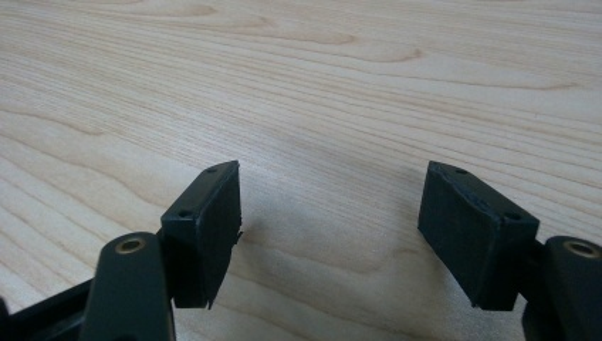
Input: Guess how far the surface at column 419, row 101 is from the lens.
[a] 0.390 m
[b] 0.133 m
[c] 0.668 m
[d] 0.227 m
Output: b
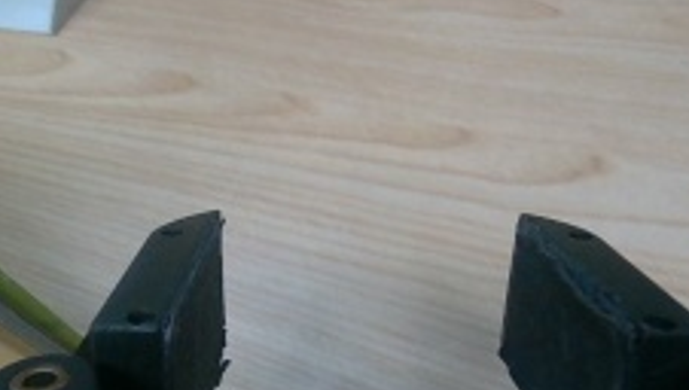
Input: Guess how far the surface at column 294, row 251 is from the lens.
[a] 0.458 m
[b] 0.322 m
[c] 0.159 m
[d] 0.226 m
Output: c
